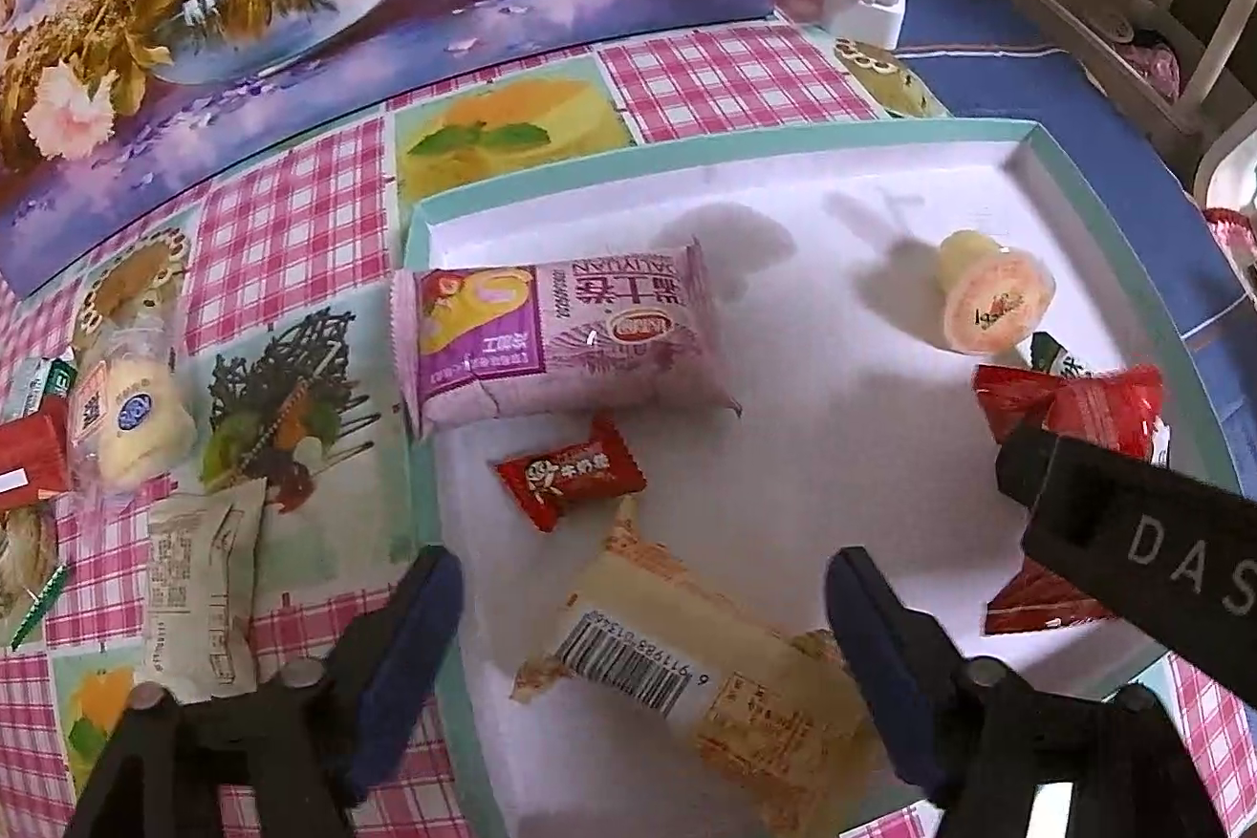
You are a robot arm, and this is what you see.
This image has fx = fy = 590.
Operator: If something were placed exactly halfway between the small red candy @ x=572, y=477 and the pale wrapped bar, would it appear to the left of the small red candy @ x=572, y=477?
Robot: yes
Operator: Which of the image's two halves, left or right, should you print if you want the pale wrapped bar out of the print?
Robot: right
